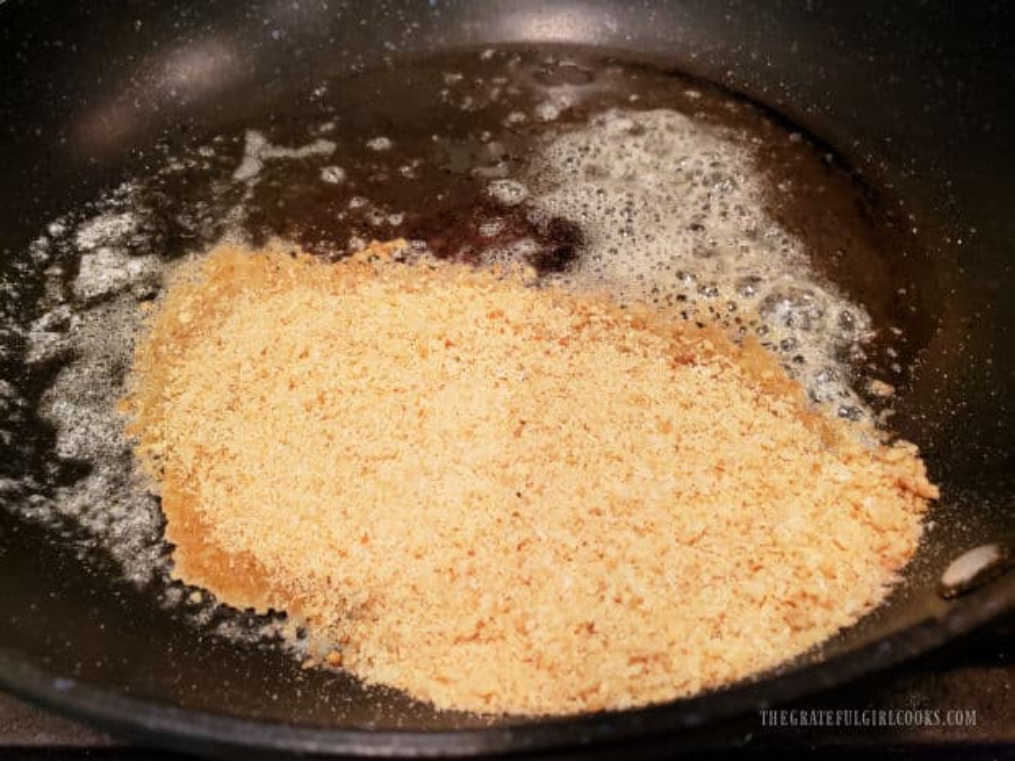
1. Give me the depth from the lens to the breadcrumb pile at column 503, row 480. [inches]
10.2
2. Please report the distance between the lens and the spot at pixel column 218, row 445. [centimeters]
27.4
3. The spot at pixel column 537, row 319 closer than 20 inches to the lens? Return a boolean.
true
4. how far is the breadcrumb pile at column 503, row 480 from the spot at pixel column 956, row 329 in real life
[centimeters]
12.6
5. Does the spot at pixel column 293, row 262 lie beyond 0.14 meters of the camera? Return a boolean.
true
